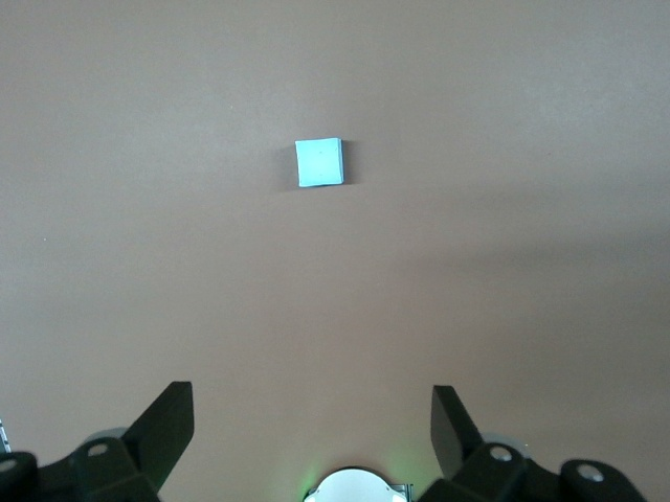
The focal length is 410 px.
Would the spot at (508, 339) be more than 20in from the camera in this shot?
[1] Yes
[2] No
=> [1]
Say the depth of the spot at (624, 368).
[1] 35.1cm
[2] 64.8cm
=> [2]
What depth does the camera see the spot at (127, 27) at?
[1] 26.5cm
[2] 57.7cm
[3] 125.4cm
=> [2]
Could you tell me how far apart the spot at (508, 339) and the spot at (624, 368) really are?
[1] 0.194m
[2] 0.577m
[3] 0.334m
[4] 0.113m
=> [1]
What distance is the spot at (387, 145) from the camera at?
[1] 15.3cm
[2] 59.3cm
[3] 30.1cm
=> [2]
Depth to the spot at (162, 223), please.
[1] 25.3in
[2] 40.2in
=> [1]
